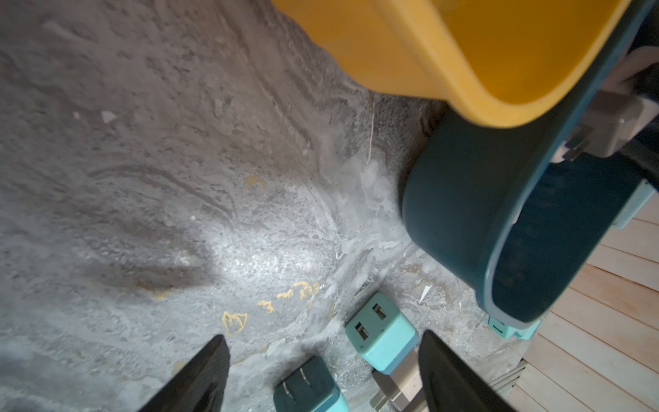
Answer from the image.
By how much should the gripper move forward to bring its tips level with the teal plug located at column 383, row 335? 4.1 centimetres
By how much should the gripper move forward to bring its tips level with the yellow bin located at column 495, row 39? 5.2 centimetres
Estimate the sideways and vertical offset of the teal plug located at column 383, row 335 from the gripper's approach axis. 4.0 centimetres to the right, 5.2 centimetres down
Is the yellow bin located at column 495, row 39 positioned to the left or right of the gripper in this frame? right
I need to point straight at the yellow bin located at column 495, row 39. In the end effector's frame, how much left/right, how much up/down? 7.0 centimetres to the right, 10.4 centimetres up
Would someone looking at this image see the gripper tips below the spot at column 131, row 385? no
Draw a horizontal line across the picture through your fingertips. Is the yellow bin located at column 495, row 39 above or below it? above
